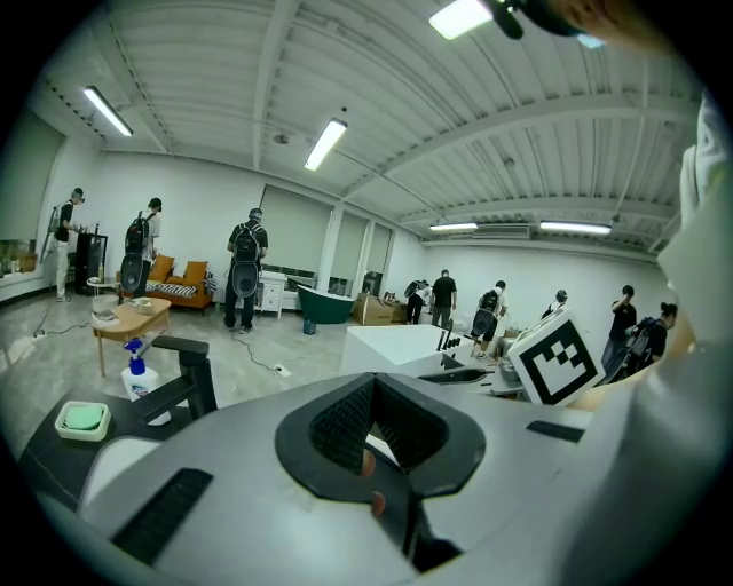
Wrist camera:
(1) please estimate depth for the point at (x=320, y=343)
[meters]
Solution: Roughly 2.41 m from the viewpoint.
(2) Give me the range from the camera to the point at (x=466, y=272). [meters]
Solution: 4.21 m or so.
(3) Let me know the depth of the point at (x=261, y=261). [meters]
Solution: 3.26 m, roughly.
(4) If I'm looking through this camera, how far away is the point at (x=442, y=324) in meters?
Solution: Close to 3.73 m.
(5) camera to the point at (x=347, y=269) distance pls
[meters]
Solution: Estimated at 4.34 m.
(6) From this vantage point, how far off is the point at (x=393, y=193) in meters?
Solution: 3.33 m or so.
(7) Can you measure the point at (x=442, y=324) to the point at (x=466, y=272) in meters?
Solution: About 1.61 m.
